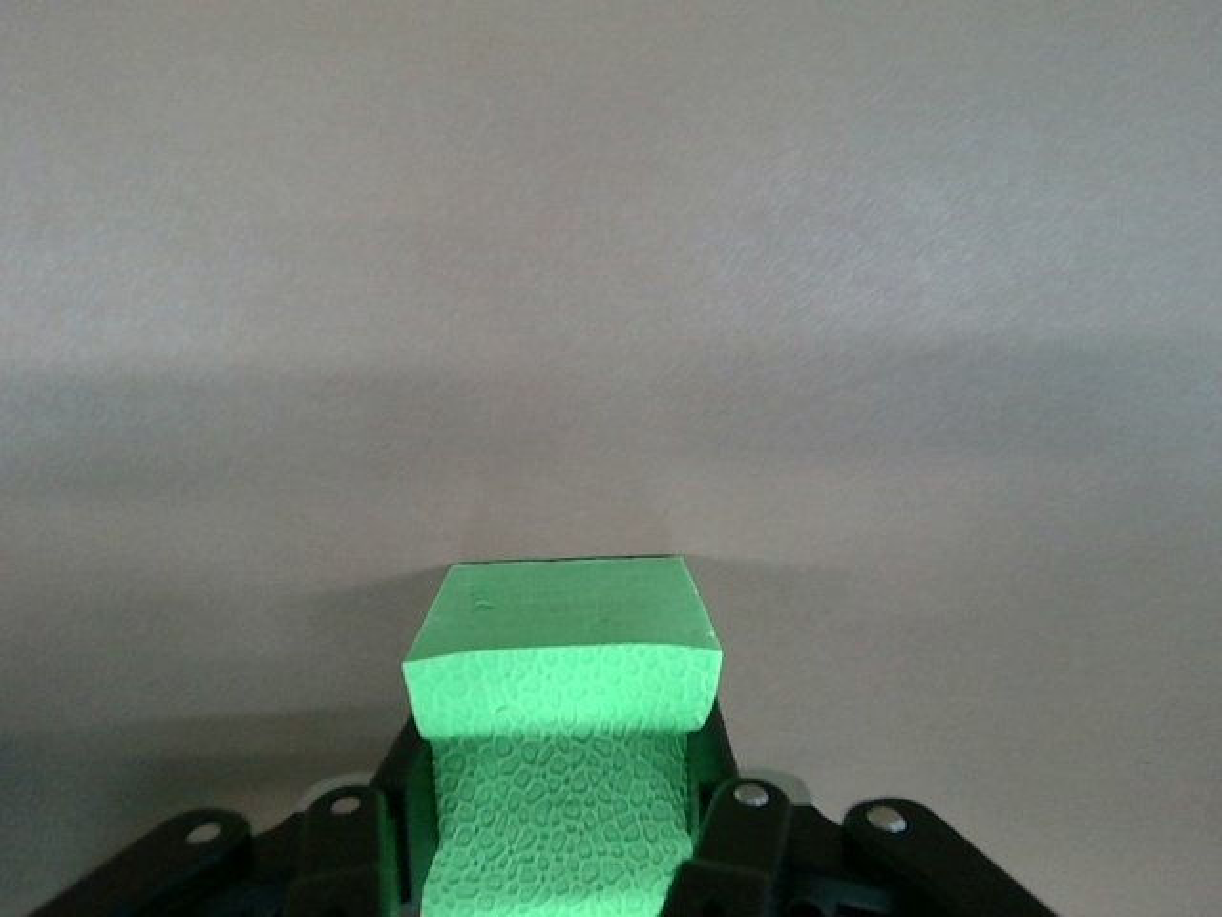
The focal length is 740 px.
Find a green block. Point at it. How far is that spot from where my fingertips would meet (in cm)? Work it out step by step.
Where the fingertips would meet: pixel (567, 730), depth ≈ 16.4 cm
Green block: pixel (562, 677), depth ≈ 13.2 cm
Forward = object depth - fingertip depth = 13.2 - 16.4 = -3.2 cm
Right of the fingertips ≈ 0.1 cm
Down from the fingertips ≈ -2.1 cm
Total distance = √(forward² + right² + down²) = √((-3.2)² + 0.1² + (-2.1)²) = 3.8 cm
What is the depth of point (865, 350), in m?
0.193
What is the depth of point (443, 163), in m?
0.178
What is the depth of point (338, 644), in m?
0.195
